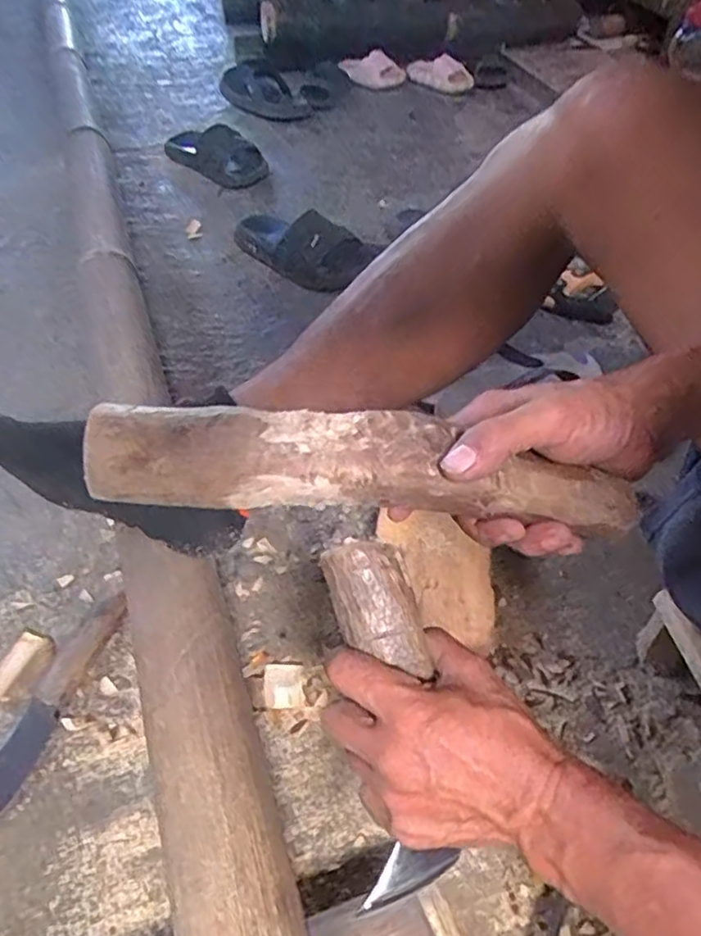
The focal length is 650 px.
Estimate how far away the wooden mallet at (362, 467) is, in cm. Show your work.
Edge pixels: (85, 446), (625, 481)
True span: about 29.0 cm
Span in the image = sqrt((625 - 85)^2 + (481 - 446)^2) = 541 px
Depth = focal length * true span / span in the image = 650 * 29.0 / 541 = 34.8 cm
